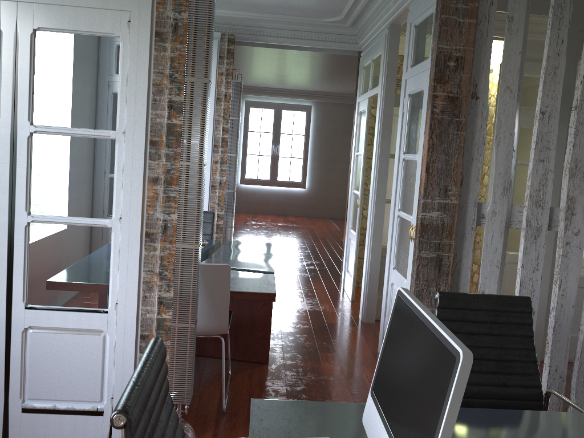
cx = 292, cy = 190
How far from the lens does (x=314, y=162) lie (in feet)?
40.0

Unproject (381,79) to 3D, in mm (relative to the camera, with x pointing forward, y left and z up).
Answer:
(4649, -827, 1024)

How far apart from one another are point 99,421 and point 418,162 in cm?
243

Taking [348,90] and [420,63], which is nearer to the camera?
[420,63]

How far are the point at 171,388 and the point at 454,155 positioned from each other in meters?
1.79

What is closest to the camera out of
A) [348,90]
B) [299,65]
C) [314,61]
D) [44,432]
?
[44,432]

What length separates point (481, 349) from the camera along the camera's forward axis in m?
2.15

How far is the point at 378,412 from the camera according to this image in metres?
1.36

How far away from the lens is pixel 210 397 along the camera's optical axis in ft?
10.4

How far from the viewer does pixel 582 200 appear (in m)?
2.51

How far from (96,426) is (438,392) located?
2115mm

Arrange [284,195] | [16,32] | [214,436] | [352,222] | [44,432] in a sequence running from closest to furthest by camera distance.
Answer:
[16,32] < [44,432] < [214,436] < [352,222] < [284,195]

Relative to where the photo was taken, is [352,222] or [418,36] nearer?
[418,36]

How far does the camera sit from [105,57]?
241 centimetres

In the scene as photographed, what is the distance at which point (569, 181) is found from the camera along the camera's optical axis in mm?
2494

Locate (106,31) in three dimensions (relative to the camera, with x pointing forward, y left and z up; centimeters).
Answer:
(238, 88, 75)

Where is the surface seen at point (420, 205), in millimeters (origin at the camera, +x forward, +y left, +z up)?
(2439, -621, -69)

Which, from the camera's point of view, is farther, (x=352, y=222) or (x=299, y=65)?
(x=299, y=65)

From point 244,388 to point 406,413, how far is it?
236cm

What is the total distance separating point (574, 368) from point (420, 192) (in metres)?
1.23

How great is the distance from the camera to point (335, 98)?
12018mm

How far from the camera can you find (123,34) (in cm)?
239

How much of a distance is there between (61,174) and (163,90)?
2.12 feet
